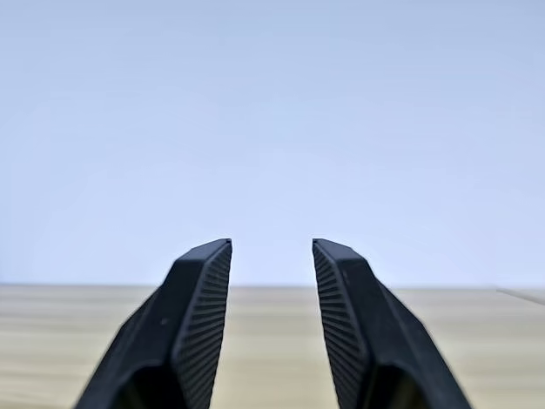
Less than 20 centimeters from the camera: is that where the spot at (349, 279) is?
Yes
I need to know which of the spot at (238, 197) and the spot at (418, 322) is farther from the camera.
spot at (238, 197)
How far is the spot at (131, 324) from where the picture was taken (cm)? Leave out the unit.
6.1
